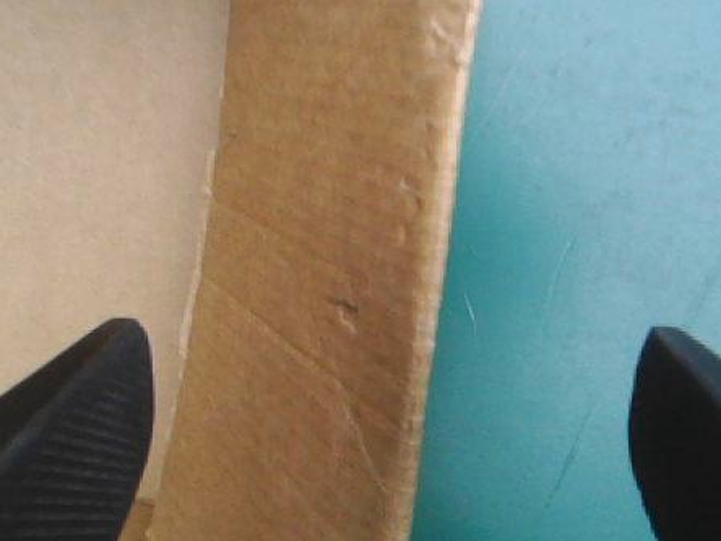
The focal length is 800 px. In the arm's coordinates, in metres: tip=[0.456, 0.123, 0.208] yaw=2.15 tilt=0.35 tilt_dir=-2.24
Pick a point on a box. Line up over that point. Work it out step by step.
Box: at (114, 2)
Where the gripper would land: (431, 267)
Offset right in the picture ≈ -0.092 m
Offset up in the picture ≈ 0.075 m
Picture right, in the arm's axes = (cos(yaw), sin(yaw)) = (cos(2.15), sin(2.15)) = (-0.547, 0.837)
Picture up, in the arm's axes = (-sin(yaw), cos(yaw)) = (-0.837, -0.547)
Move = offset right * picture right + offset up * picture up = -0.092 * (-0.547, 0.837) + 0.075 * (-0.837, -0.547) = (-0.012, -0.118) m
New position = tip + move = (0.456, 0.123) + (-0.012, -0.118) = (0.444, 0.005) m
Length of the move = sqrt((-0.012)^2 + (-0.118)^2) = 0.119 m
Lined up already (within 0.02 m)? 0.119 >= 0.02, so no
